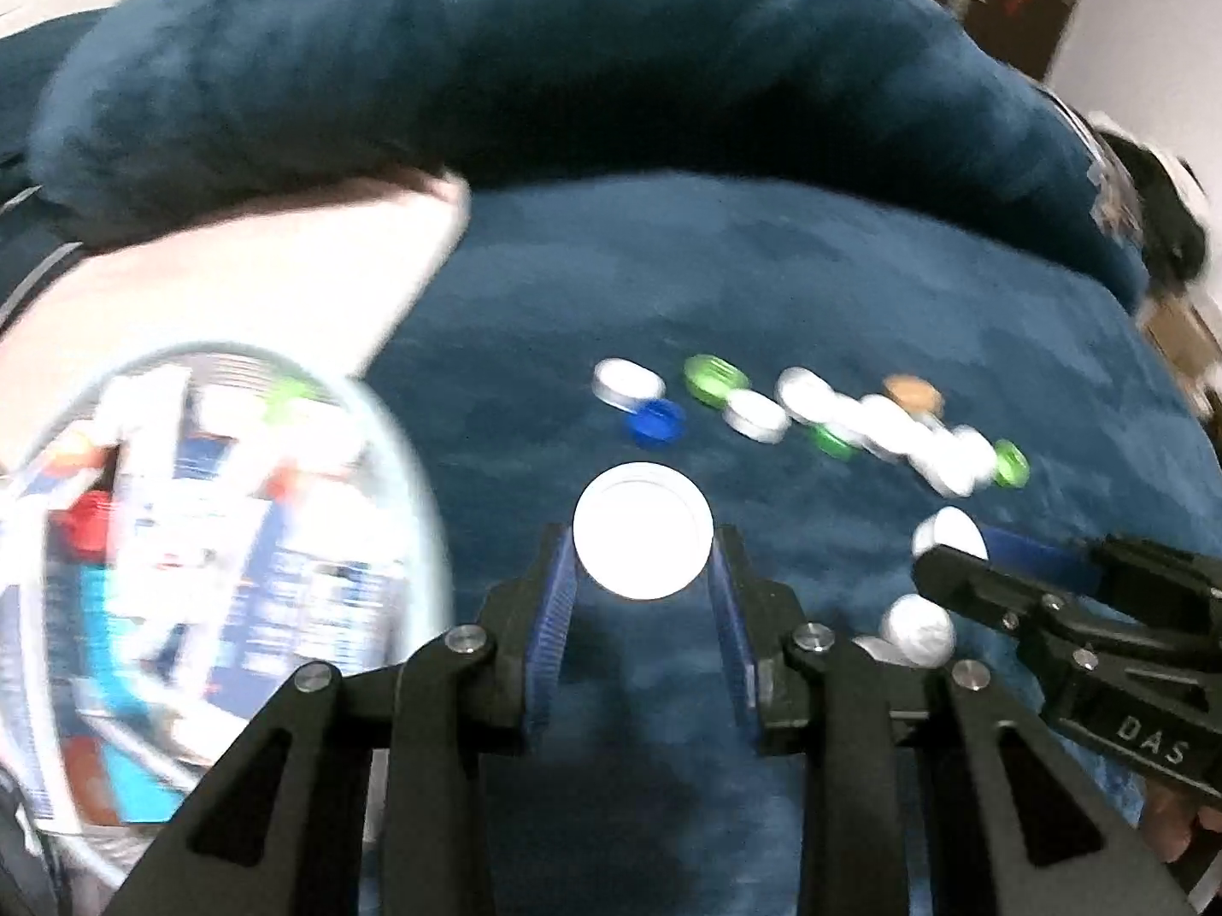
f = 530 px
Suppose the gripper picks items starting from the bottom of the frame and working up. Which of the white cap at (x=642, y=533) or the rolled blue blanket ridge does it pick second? the rolled blue blanket ridge
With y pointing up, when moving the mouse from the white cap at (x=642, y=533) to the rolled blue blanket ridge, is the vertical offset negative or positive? positive
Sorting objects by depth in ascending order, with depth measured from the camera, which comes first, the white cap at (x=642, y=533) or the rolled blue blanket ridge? the white cap
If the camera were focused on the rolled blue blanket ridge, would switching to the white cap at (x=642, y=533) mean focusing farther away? no
